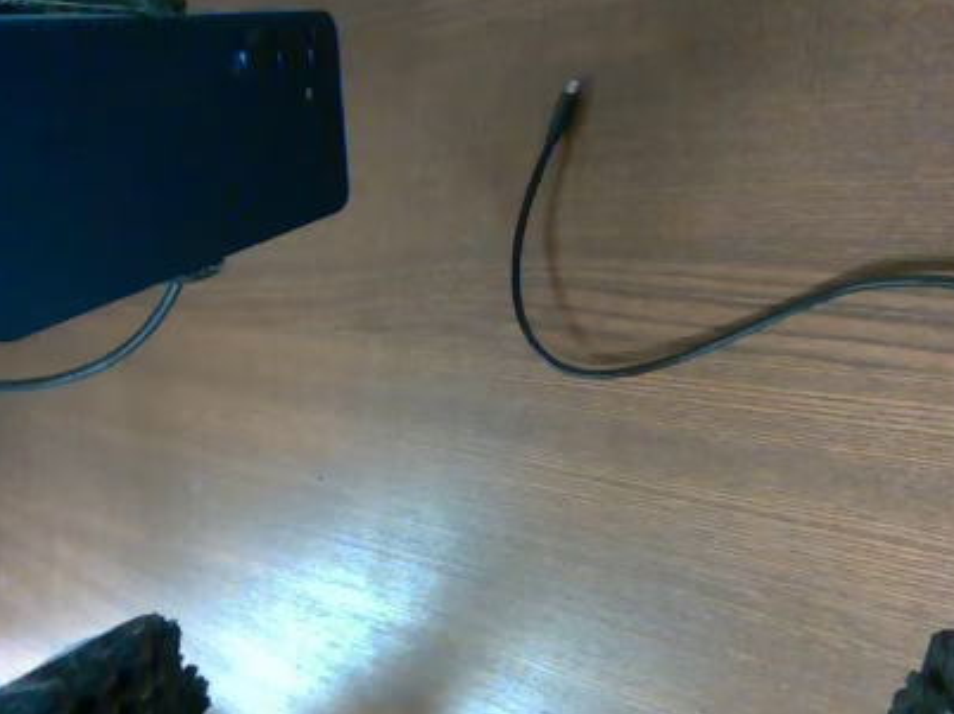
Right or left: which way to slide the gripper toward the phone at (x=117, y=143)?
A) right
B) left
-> B
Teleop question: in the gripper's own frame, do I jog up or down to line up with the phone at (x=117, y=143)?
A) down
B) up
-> B
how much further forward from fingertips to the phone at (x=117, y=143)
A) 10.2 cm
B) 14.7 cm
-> B
